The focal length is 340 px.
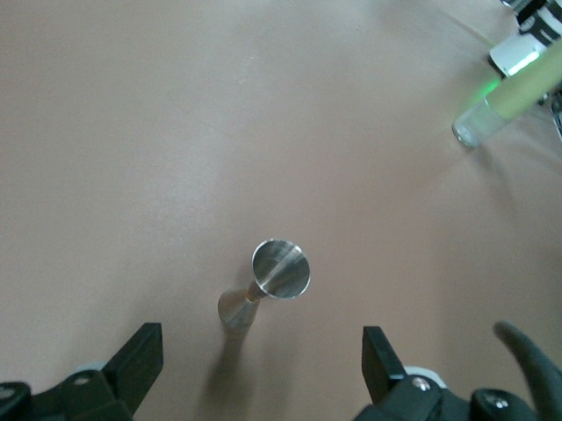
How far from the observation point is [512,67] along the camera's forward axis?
0.988 metres

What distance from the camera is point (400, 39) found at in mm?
841

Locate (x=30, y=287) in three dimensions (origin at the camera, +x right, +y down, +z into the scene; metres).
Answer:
(-0.214, 0.062, 0.284)

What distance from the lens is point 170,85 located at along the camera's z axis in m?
0.457

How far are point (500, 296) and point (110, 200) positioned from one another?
56.0 centimetres

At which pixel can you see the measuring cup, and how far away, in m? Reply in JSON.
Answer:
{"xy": [269, 289], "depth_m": 0.258}

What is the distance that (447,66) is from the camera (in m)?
0.879

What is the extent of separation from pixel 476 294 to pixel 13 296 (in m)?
0.559

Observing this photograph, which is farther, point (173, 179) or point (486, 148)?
point (486, 148)

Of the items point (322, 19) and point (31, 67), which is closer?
point (31, 67)

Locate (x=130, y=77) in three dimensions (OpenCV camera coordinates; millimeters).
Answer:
(-198, -177, 436)

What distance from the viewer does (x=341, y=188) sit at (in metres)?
0.496

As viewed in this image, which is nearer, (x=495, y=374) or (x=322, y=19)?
(x=495, y=374)

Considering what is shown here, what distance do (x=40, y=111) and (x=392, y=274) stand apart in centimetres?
45.9

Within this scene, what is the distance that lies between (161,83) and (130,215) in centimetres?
20.4

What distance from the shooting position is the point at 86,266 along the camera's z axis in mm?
309

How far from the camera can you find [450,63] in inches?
35.45

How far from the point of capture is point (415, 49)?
2.783ft
